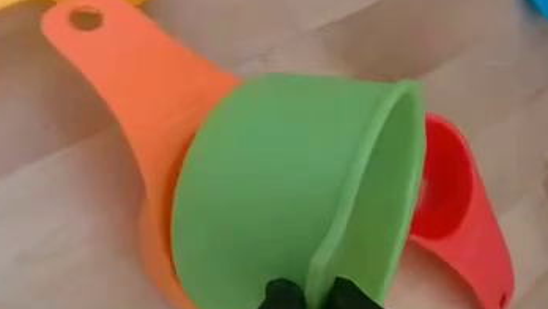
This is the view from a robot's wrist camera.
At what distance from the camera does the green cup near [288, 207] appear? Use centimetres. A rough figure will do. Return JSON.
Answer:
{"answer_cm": 11}
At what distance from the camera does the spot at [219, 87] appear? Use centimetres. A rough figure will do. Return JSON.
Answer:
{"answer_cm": 18}
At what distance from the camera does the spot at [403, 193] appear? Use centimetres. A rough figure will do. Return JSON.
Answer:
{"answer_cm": 17}
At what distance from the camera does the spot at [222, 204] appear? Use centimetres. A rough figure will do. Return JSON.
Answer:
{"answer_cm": 12}
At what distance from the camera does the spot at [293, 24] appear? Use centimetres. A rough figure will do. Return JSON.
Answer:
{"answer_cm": 26}
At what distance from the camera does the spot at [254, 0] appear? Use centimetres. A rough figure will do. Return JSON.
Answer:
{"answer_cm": 25}
